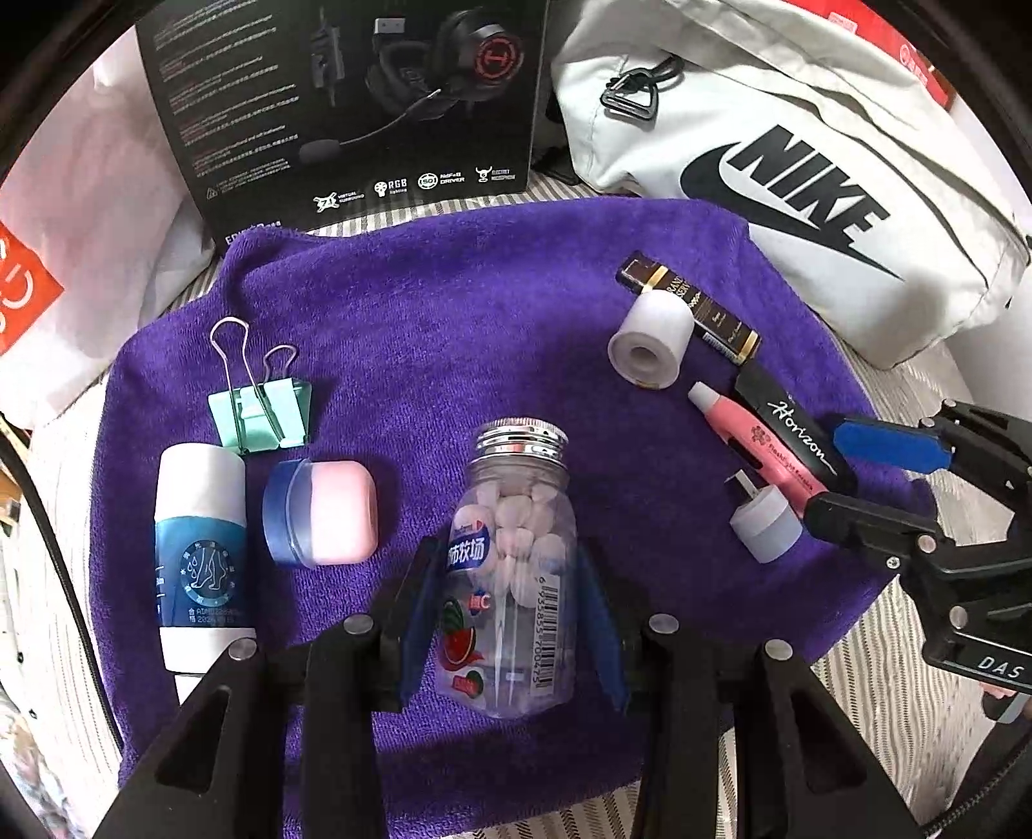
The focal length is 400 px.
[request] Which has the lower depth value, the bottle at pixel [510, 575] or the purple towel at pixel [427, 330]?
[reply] It's the bottle.
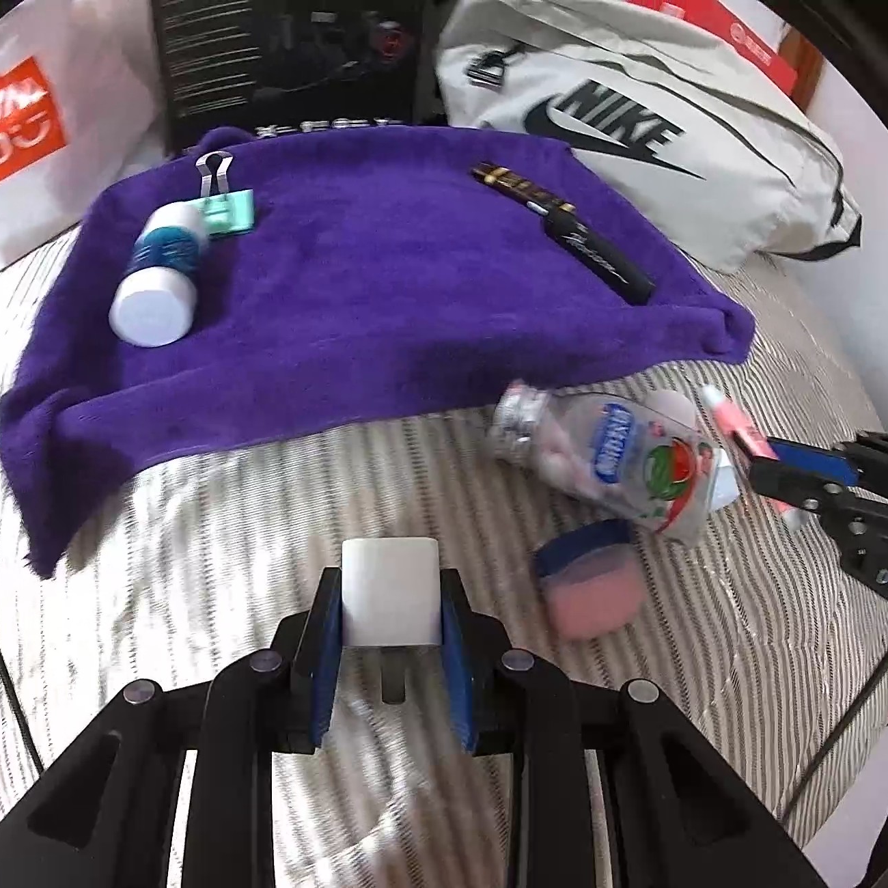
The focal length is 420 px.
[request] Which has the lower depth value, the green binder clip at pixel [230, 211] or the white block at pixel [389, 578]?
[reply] It's the white block.
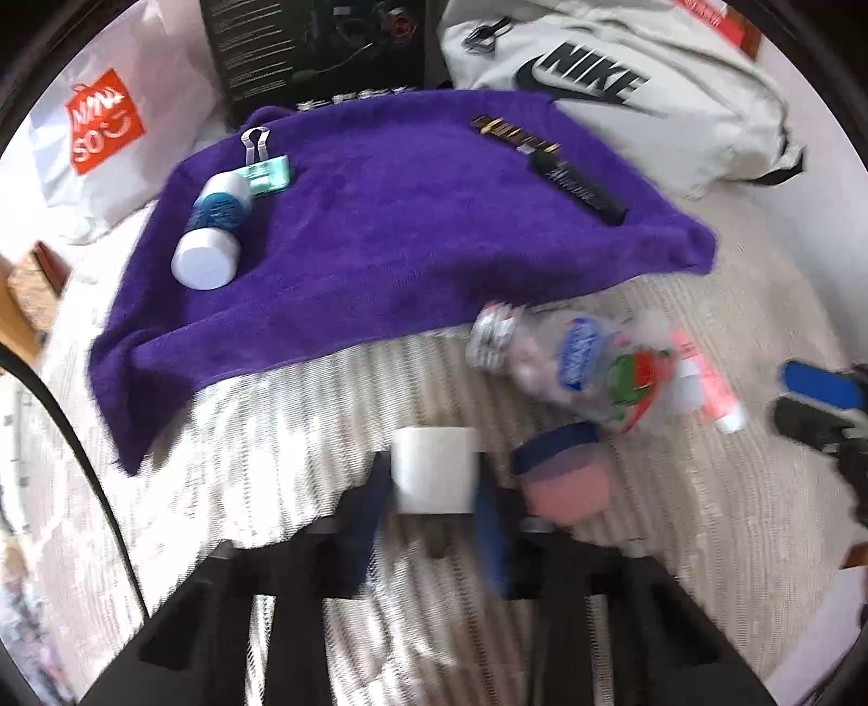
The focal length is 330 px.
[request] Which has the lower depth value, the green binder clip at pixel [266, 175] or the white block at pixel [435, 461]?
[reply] It's the white block.
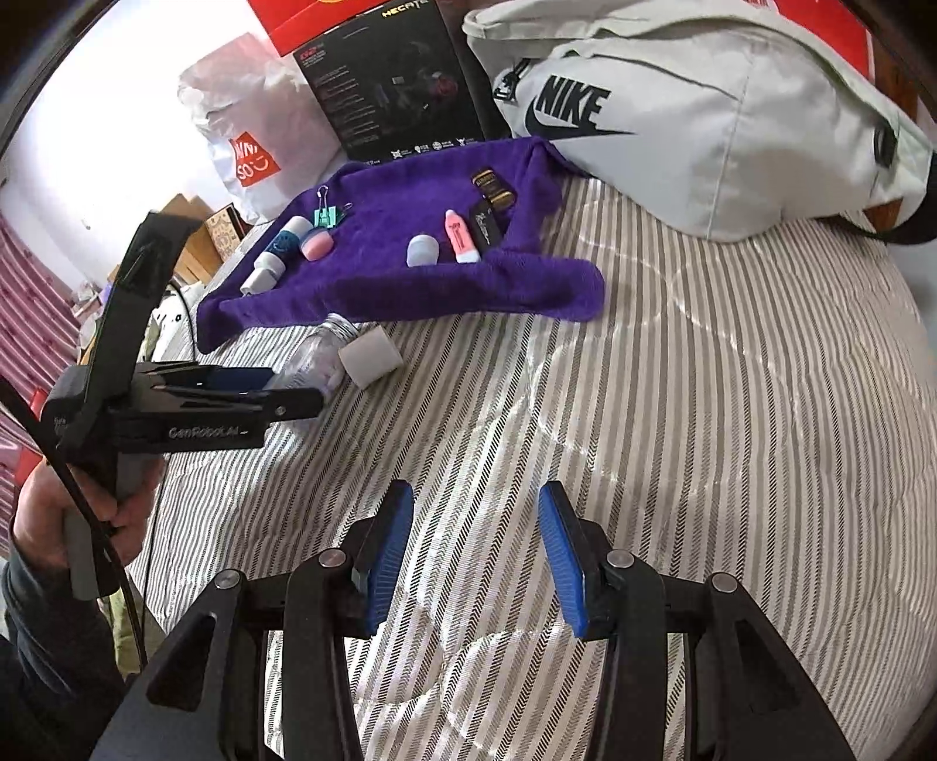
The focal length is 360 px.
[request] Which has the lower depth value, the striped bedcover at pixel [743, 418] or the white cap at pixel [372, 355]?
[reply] It's the striped bedcover.
